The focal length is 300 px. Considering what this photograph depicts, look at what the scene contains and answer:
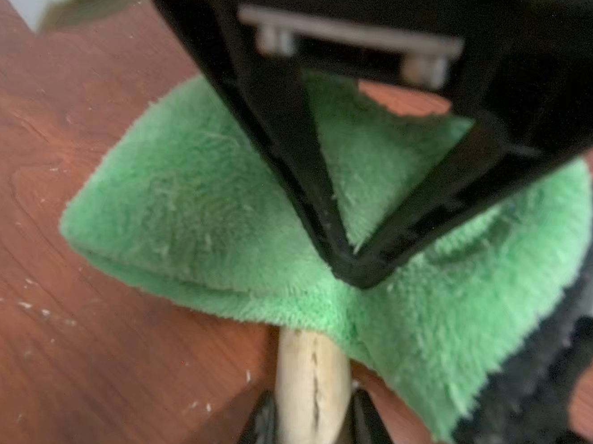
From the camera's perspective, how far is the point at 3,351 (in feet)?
0.354

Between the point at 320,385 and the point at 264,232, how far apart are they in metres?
0.041

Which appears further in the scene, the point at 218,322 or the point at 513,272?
the point at 218,322

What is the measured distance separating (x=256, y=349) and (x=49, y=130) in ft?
0.501

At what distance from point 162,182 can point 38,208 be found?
0.097 m

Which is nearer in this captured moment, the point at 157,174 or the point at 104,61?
the point at 157,174

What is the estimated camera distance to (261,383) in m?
0.102

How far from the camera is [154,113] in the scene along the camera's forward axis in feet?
0.289

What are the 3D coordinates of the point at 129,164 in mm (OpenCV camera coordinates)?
(-44, -14, 84)

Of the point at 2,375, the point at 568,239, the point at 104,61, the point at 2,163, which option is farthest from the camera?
the point at 104,61

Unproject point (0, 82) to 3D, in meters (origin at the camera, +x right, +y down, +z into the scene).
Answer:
(-0.167, -0.074, 0.185)

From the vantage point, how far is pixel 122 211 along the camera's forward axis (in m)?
0.082

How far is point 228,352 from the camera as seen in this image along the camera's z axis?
108mm

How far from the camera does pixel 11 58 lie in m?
0.197

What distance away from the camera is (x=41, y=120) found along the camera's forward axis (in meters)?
0.169

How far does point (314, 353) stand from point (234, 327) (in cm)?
3.9

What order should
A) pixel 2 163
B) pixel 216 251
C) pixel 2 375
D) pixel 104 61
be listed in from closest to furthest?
pixel 216 251, pixel 2 375, pixel 2 163, pixel 104 61

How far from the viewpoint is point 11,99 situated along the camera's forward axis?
0.582 ft

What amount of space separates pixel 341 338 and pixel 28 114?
19.6 cm

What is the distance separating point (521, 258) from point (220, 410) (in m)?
0.095

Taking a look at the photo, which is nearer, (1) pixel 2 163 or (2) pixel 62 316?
(2) pixel 62 316

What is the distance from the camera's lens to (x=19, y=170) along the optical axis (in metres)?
0.151

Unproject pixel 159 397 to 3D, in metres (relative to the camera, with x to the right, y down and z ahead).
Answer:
(-0.044, 0.054, 0.100)
